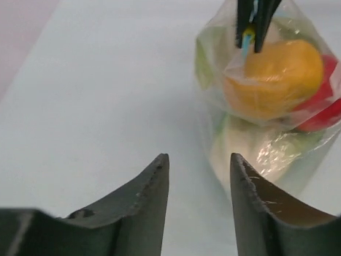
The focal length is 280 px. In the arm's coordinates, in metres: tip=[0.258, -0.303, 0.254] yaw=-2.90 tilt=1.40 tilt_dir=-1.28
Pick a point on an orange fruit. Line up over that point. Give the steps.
Orange fruit: at (273, 77)
Spot straight below the gripper: (252, 228)
Error right in the picture ≈ 0.045 m
Error up in the picture ≈ 0.083 m
Picture right, in the arm's axes = (cos(yaw), sin(yaw)) = (cos(-2.90), sin(-2.90)) = (-0.971, -0.239)
Picture up, in the arm's axes = (-sin(yaw), cos(yaw)) = (0.239, -0.971)
Move = error right × picture right + error up × picture up = 0.045 × (-0.971, -0.239) + 0.083 × (0.239, -0.971) = (-0.024, -0.091) m
New position = tip + move = (0.258, -0.303) + (-0.024, -0.091) = (0.234, -0.394) m
Distance to move = √((-0.024)² + (-0.091)²) = 0.094 m
Lined up before the move (within 0.02 m)? 0.094 ≥ 0.02, so no
